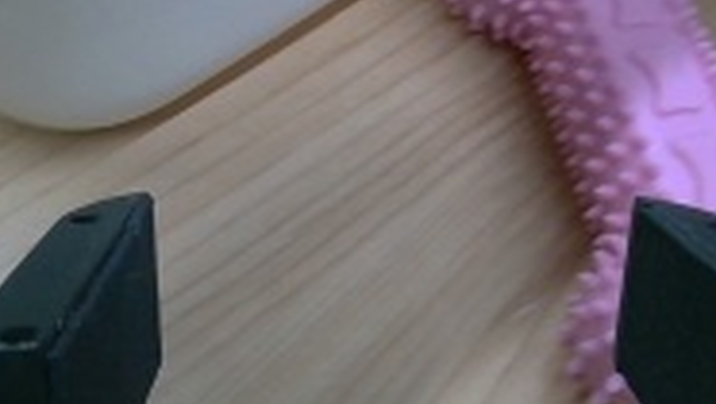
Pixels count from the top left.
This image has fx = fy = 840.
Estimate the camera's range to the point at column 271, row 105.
18.2 centimeters
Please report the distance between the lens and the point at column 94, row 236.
8.7 centimeters
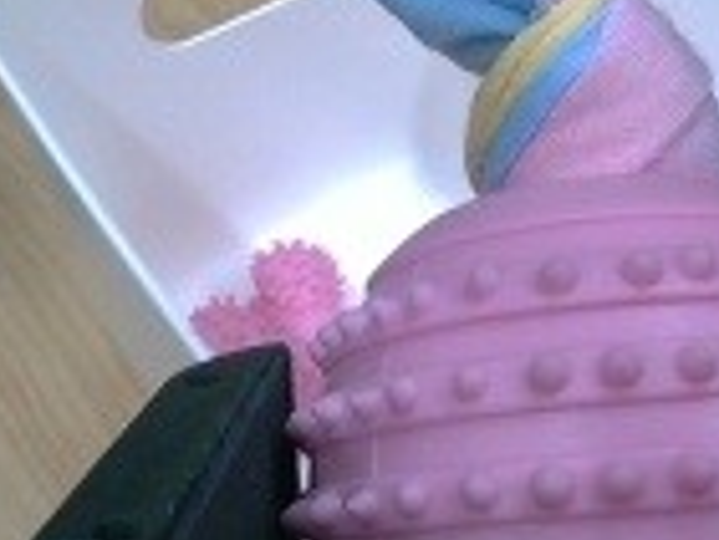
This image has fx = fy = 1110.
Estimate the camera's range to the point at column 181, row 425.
8.9 centimeters
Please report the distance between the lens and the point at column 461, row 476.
7.6 centimeters
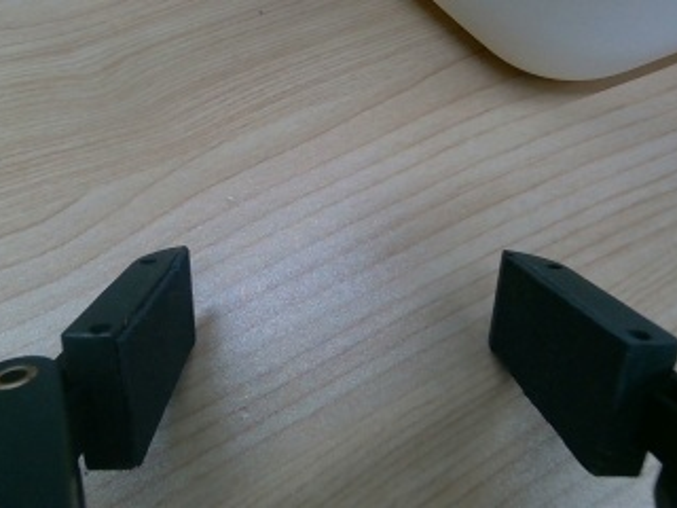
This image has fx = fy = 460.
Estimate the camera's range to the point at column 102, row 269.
10.9 centimeters
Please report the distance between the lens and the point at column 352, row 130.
13.8 centimeters
